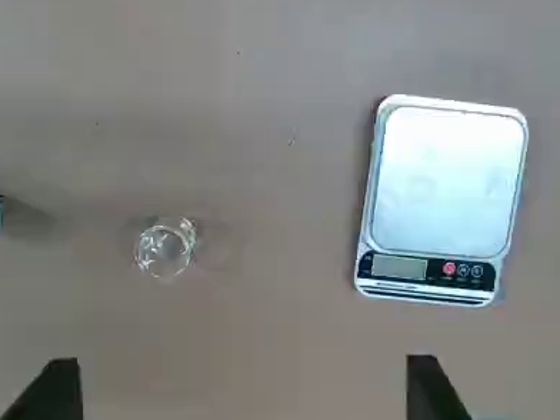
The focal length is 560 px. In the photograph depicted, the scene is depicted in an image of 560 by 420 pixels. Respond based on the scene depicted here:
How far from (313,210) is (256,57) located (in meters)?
0.162

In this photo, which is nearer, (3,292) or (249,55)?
(249,55)

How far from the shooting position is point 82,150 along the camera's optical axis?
0.543 m

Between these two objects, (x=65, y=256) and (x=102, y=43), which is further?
(x=65, y=256)

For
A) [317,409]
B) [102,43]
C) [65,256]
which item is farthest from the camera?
[317,409]

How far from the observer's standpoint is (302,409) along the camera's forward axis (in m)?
0.611

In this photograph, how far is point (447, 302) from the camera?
0.571 metres

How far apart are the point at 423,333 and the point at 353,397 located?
10.2cm

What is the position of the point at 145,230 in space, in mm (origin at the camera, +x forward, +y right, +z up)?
(563, -136, -20)

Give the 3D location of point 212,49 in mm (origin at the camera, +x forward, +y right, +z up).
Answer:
(522, -65, 155)

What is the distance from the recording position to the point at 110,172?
548 millimetres

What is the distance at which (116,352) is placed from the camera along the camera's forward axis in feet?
1.940

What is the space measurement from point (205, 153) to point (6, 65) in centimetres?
20.9

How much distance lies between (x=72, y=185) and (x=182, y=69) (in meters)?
0.160

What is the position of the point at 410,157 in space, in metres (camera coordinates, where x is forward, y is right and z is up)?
(0.519, 0.123, 0.050)

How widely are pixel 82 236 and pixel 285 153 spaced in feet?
0.728

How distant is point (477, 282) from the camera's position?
56.4 centimetres

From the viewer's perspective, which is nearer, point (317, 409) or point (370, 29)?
point (370, 29)

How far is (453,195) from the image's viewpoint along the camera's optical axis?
0.528m

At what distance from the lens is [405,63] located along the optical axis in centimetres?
52.9

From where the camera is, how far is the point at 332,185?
556 mm

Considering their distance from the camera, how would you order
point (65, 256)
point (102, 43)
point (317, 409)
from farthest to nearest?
point (317, 409) → point (65, 256) → point (102, 43)

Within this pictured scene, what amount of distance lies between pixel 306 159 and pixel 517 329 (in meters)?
0.290
